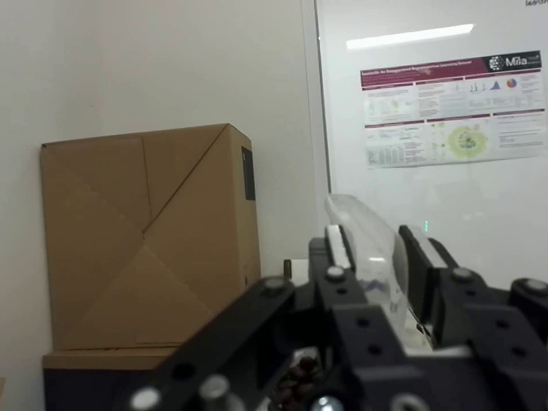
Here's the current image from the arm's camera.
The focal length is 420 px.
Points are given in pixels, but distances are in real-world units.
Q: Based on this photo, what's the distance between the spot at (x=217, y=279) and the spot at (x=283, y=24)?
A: Roughly 70.4 cm.
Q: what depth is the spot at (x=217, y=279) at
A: Roughly 101.1 cm.
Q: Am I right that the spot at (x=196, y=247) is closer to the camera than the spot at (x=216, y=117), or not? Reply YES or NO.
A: YES.
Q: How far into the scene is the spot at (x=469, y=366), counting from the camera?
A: Roughly 9.1 cm.
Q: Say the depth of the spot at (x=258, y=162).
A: Roughly 116.9 cm.
